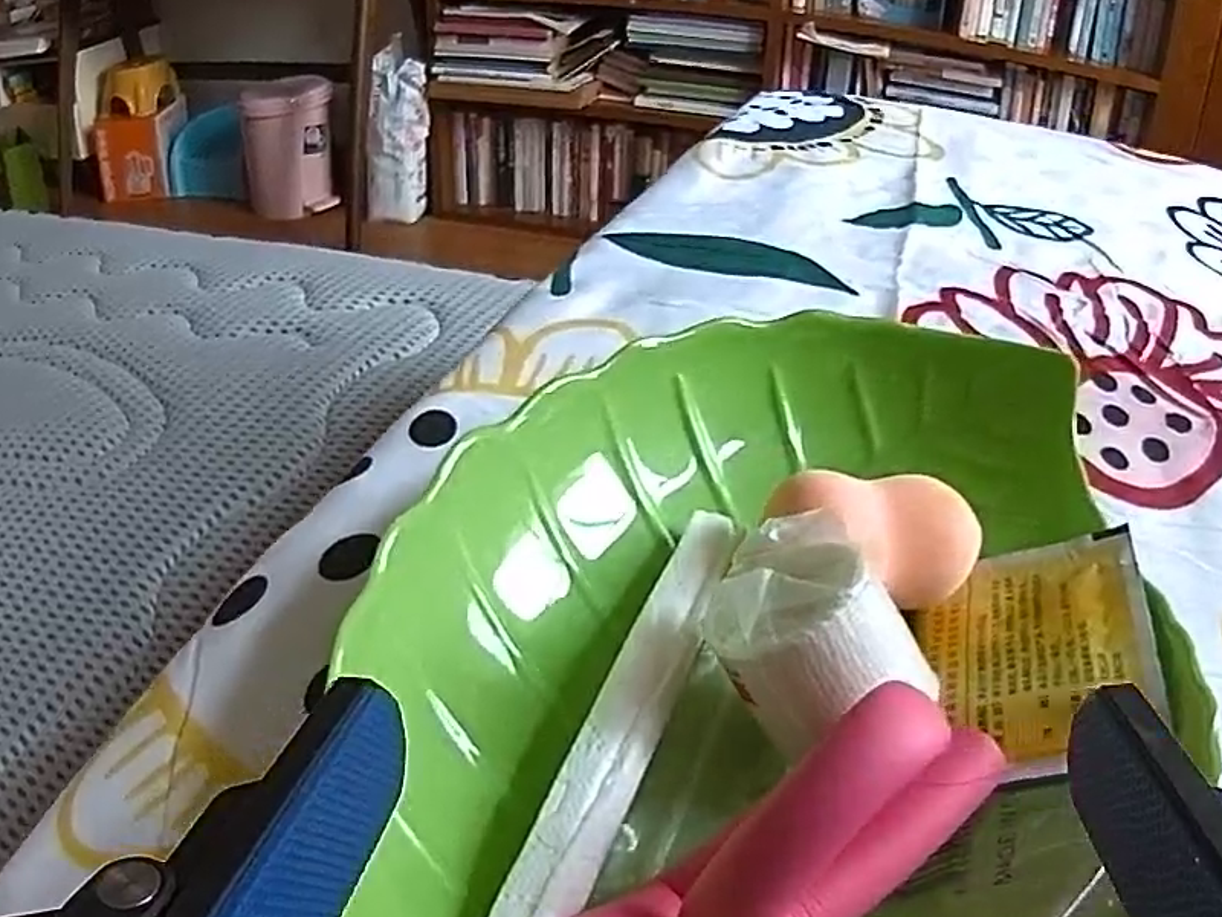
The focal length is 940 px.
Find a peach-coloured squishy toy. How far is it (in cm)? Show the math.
Location: (889, 531)
Opposite edges: (815, 470), (968, 577)
Apparent size = √((968 − 815)² + (577 − 470)²) = 187 px
Actual size ≈ 4.7 cm
Depth = focal length × actual size ÷ apparent size = 940 × 4.7 ÷ 187 = 23.6 cm
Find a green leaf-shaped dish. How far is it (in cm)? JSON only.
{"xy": [562, 557], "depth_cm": 22.6}
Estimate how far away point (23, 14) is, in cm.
203.3
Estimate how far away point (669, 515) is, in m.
0.252
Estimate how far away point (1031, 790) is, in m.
0.176
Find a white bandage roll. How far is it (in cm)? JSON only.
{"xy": [822, 639], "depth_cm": 17.4}
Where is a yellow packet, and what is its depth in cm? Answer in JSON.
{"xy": [1050, 639], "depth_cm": 20.6}
